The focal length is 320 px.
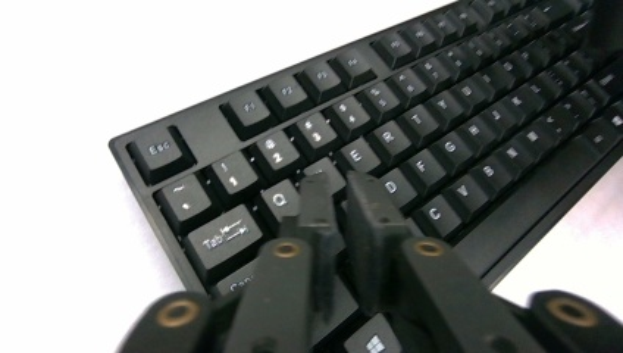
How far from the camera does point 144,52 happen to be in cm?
15.8

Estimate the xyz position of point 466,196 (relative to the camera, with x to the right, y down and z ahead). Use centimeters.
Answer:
(6.6, 0.8, 13.6)

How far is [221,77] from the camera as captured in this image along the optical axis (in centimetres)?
16.1

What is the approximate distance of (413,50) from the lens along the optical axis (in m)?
0.170

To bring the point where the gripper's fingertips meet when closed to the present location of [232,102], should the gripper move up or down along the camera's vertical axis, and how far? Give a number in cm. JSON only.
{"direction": "up", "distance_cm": 3.8}

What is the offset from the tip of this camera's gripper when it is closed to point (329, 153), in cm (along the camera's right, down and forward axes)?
(-0.2, -1.7, 2.1)

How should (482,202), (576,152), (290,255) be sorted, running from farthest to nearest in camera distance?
(576,152)
(482,202)
(290,255)

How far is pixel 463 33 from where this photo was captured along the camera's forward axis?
0.596ft

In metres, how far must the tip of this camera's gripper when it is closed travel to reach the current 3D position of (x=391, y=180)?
0.030

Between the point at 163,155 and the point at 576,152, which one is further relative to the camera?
the point at 576,152

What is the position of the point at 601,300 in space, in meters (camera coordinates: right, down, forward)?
(0.138, 0.059, 0.151)

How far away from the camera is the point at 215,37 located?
0.563ft

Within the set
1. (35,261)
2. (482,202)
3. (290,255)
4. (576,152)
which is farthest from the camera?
(576,152)

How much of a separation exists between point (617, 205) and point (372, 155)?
0.156m

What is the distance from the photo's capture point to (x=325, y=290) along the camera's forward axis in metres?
0.080

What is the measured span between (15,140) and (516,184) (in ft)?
0.714

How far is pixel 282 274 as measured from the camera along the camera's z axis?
61 millimetres

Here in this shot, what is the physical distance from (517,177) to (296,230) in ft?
0.403

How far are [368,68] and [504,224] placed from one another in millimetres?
93

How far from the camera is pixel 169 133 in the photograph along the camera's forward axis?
120 millimetres

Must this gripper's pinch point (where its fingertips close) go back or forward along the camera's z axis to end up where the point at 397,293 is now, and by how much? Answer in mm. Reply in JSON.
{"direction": "back", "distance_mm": 41}

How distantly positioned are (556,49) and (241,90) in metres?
0.191

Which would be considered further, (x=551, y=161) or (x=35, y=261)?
(x=551, y=161)

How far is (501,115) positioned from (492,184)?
0.042 metres

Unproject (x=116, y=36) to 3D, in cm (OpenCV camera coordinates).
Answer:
(-9.8, -7.1, 15.9)

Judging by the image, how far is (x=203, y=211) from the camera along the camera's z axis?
11.1cm

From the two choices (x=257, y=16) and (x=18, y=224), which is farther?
(x=257, y=16)
